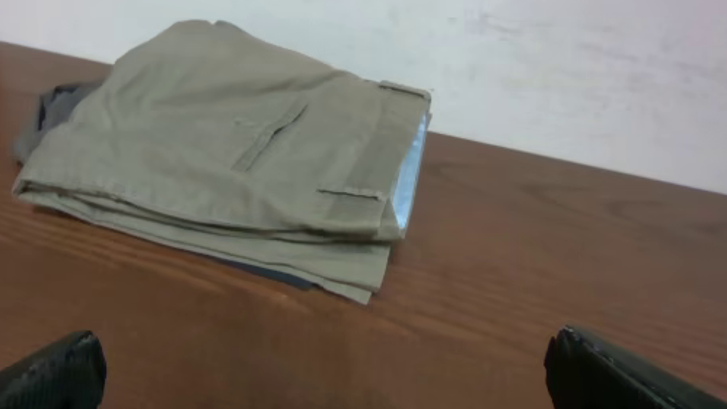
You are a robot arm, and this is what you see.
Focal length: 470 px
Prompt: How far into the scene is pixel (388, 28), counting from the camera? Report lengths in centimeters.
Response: About 54.6cm.

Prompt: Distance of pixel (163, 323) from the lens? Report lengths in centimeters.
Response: About 28.7cm.

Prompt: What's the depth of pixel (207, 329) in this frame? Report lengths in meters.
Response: About 0.291m.

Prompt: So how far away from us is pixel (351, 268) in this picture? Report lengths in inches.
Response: About 13.0in.

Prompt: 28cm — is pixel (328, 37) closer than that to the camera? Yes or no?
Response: No.

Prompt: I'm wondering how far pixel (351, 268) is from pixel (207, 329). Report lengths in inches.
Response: About 4.1in.

